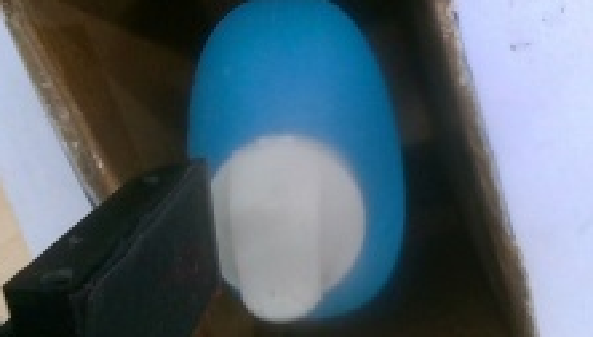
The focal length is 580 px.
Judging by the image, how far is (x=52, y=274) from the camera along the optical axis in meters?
0.069

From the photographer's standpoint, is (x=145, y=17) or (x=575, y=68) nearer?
(x=145, y=17)

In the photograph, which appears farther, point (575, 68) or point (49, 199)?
point (49, 199)

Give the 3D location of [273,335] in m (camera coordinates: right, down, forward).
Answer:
(-0.008, 0.065, 0.232)

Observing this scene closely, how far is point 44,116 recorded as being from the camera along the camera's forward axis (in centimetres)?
33.6

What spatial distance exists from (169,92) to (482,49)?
6.59 inches

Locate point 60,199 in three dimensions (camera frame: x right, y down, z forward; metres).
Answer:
(-0.127, 0.016, 0.344)

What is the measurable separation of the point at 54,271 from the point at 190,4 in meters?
0.232

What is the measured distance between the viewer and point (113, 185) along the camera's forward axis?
0.151 metres

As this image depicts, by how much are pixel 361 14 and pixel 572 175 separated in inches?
5.73

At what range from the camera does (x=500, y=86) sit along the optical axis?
0.299 metres

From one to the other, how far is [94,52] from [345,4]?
15.6 cm

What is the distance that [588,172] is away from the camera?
11.87 inches

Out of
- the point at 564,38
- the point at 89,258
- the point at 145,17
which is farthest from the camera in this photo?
the point at 564,38

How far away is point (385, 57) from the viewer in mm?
297

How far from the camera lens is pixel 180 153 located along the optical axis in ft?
0.682

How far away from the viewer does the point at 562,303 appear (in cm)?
31.7
